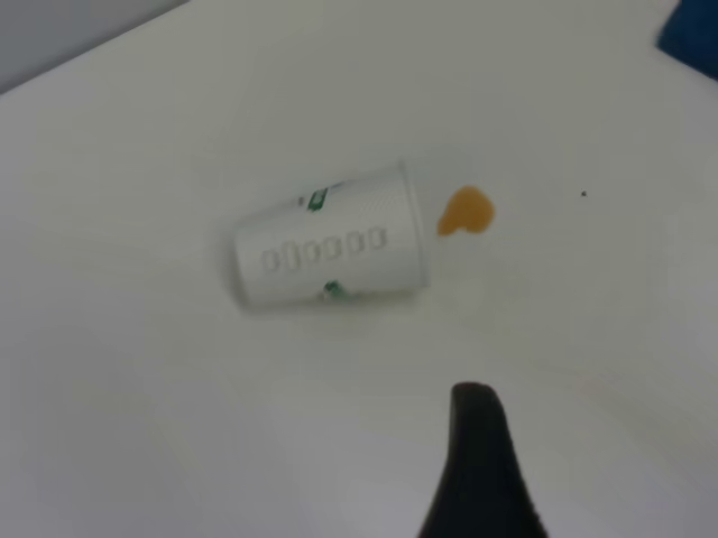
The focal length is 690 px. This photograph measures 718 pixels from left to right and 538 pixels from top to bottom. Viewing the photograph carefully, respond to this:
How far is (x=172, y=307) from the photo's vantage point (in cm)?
49.9

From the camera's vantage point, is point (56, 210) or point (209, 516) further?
point (56, 210)

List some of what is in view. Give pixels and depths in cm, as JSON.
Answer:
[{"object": "table", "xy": [135, 448], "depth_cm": 45.8}, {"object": "cup", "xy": [332, 250], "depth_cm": 43.5}]

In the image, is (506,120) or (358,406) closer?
(358,406)

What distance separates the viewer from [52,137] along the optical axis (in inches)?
21.60

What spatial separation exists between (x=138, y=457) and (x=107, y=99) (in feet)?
0.959

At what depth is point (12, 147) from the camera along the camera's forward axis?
544 millimetres

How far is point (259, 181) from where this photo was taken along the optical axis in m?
0.542

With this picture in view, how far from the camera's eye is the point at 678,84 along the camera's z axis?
58.8cm

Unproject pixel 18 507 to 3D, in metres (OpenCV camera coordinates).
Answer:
(-0.221, 0.146, 0.440)

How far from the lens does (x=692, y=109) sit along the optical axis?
58.1cm

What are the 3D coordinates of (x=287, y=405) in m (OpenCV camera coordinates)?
(-0.054, 0.089, 0.474)

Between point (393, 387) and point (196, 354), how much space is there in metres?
0.140

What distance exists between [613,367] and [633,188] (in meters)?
0.152

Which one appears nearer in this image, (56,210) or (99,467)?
(99,467)

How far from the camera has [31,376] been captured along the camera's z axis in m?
0.475

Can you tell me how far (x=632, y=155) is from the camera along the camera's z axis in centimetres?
56.5

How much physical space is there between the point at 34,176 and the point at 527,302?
38.9 centimetres
